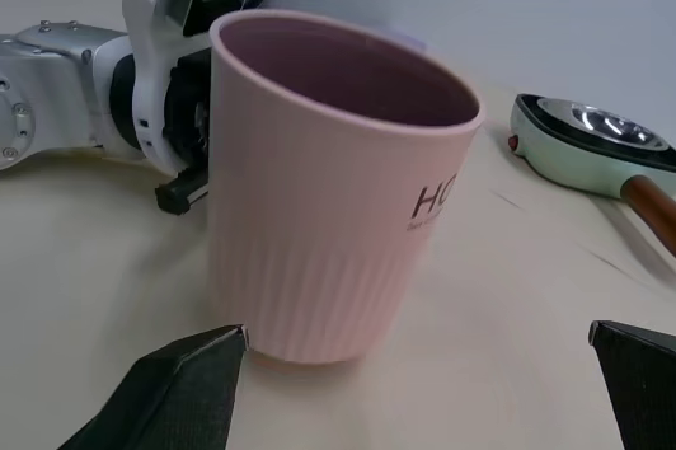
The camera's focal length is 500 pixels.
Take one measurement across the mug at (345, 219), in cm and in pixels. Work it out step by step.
Actual size ≈ 12.2 cm
Edge pixels: (343, 359), (348, 24)
Size in pixels = sqrt((348 - 343)^2 + (359 - 24)^2) = 335 px
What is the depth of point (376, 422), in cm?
19.7
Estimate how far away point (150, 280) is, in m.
0.227
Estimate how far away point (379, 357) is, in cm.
22.5
